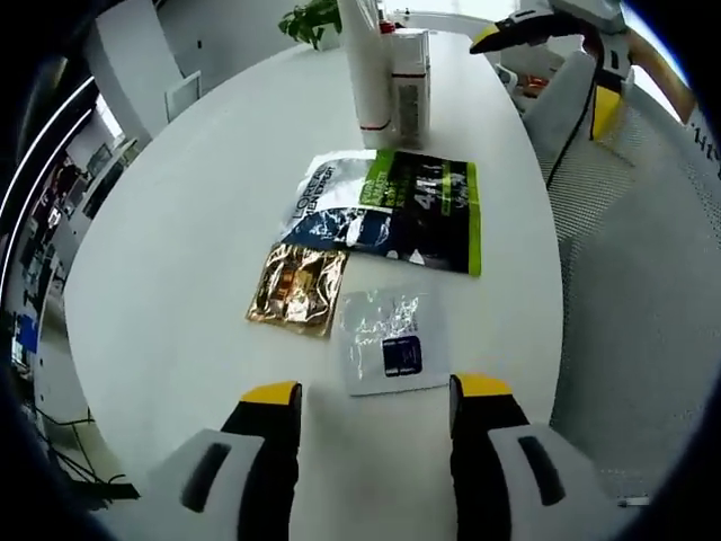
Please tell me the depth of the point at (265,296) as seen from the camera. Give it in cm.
15.8
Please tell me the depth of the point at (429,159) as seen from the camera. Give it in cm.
20.1
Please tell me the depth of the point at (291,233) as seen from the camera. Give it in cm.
18.0
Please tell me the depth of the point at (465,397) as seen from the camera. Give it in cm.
8.3
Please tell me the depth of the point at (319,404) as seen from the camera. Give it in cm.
12.2
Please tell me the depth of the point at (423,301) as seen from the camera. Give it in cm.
14.4
